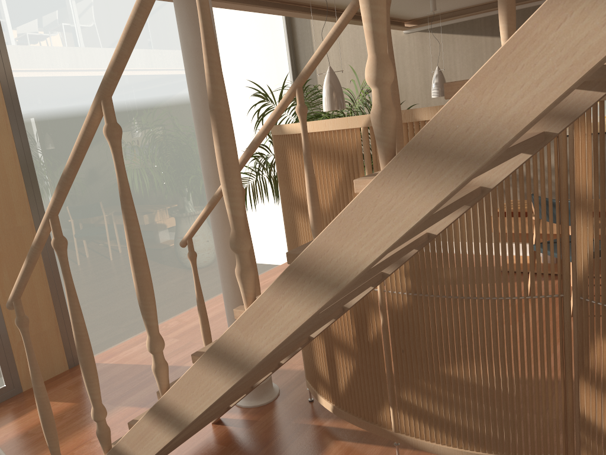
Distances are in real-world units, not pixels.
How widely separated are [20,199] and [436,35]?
412 centimetres

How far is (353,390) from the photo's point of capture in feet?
8.69

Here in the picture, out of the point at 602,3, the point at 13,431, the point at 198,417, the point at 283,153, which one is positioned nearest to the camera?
the point at 602,3

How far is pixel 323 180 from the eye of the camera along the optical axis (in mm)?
2447

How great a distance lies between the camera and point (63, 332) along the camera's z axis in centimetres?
402

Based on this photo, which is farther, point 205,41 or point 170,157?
point 170,157

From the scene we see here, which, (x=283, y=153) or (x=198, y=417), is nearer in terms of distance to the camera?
(x=198, y=417)

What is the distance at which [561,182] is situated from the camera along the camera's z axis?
195 centimetres

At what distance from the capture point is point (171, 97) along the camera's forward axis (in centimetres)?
486

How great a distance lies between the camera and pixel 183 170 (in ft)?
16.4

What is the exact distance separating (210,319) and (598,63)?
431 cm

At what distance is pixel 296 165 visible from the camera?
8.51 ft

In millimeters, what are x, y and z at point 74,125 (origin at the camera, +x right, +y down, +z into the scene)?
(-1781, -795, 4086)

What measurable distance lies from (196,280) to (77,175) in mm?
1867

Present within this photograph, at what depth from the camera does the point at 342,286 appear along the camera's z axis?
3.64 feet

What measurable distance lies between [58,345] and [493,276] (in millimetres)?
3314

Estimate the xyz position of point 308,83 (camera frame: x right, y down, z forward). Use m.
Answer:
(0.07, -1.73, 6.34)

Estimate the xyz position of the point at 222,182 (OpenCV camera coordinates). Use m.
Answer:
(-0.19, -0.11, 1.25)

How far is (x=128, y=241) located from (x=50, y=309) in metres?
2.84

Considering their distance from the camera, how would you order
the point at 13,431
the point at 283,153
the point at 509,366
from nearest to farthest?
the point at 509,366 → the point at 283,153 → the point at 13,431

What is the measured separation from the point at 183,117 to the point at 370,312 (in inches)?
128

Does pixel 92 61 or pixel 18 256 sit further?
pixel 92 61

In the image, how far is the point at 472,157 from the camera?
34.9 inches
